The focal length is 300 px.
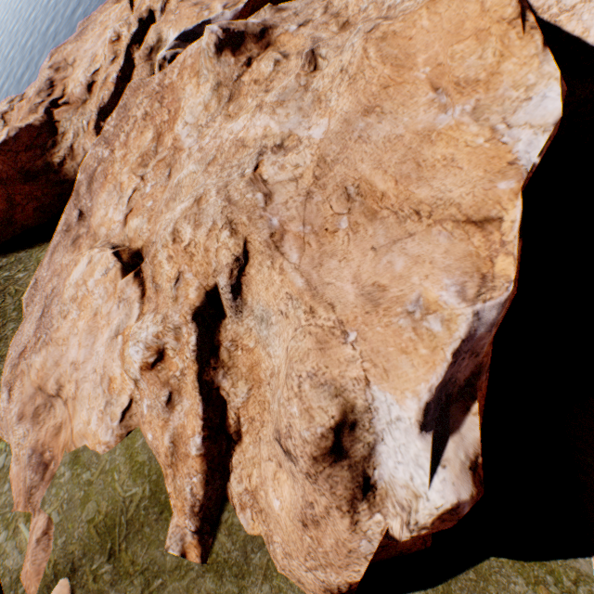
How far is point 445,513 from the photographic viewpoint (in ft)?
28.2

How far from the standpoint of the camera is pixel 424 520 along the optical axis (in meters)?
8.95

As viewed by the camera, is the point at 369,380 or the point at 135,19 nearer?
the point at 369,380

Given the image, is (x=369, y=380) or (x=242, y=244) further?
(x=242, y=244)

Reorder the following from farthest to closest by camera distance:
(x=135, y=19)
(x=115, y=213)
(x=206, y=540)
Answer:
(x=135, y=19)
(x=115, y=213)
(x=206, y=540)

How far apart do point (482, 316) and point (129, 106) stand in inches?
1328

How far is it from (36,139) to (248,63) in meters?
31.6

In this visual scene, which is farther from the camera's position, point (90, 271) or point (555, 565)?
point (90, 271)

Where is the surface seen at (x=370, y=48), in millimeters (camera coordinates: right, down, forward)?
(3812, -12826, 15344)

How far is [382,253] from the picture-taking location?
42.4 ft

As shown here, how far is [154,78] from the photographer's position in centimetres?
2745

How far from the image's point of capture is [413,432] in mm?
9570

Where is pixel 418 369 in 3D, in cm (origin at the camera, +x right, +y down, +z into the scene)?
(410, 246, 1005)

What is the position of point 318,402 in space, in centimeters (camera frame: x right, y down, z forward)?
(81, 389, 1098)

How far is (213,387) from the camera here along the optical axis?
15.1 metres

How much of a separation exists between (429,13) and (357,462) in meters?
20.4

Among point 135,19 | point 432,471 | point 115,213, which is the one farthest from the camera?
point 135,19

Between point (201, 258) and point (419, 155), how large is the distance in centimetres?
1191

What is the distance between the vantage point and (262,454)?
14000 millimetres

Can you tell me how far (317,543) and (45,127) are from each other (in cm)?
5218

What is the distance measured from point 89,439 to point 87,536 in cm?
489

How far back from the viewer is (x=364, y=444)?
34.8ft

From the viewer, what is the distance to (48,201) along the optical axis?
34.9 m
